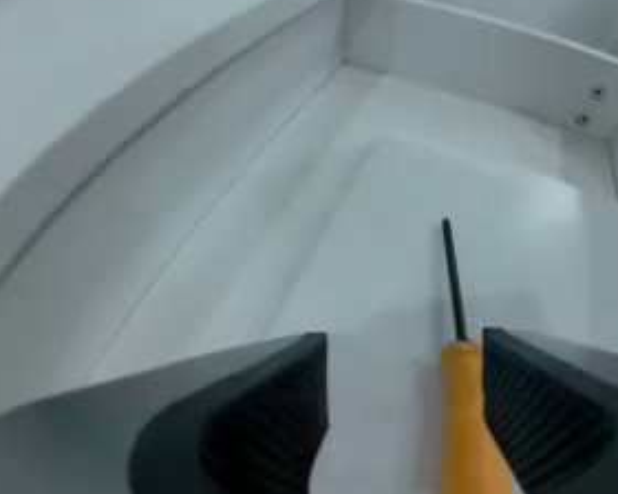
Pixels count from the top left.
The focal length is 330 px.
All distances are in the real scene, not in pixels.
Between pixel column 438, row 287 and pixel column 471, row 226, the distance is 5 cm.
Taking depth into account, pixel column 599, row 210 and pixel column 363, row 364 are 18 cm apart.
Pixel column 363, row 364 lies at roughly 15 cm from the camera.
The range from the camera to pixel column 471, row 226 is 18 cm.
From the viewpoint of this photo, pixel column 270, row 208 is 22 cm away.
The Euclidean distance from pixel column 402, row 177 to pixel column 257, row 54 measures 12 cm.
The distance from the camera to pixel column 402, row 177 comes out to 21 cm.
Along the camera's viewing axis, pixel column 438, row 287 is 17 cm out.
